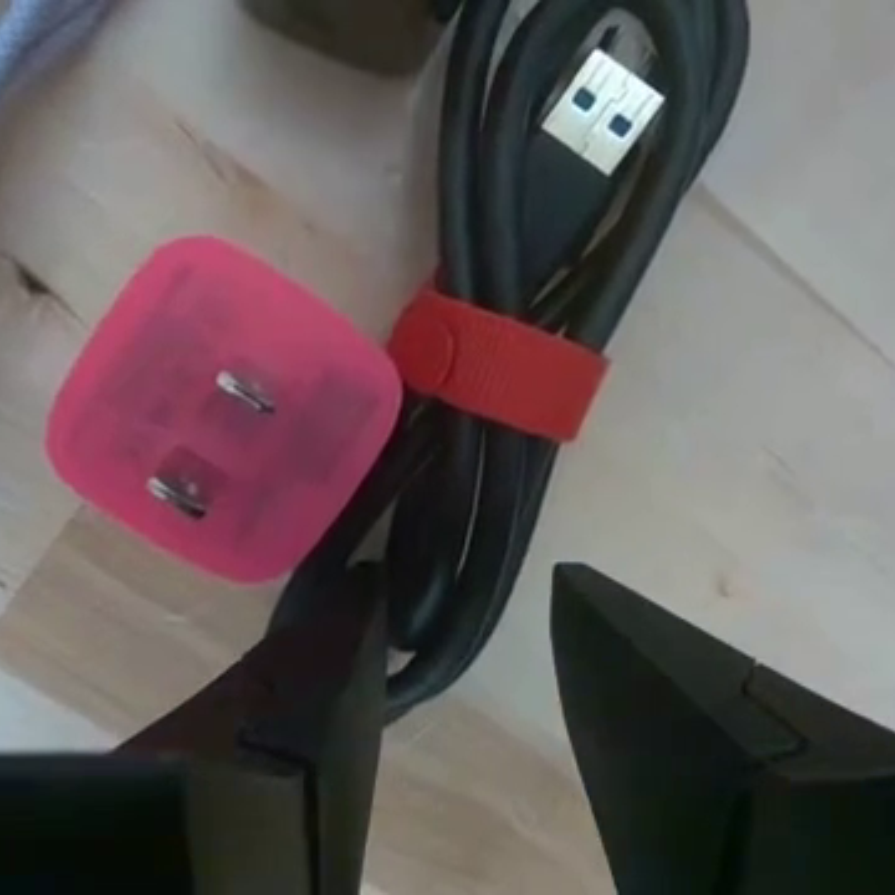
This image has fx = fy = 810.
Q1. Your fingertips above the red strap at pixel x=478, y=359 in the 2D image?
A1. No.

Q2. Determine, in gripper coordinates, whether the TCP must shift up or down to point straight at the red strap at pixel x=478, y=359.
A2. The gripper should go up.

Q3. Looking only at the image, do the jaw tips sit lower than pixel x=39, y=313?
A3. Yes.

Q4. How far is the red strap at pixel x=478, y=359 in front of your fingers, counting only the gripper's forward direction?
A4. Roughly 9 mm ahead of the tips.

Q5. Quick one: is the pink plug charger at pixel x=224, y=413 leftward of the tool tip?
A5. Yes.

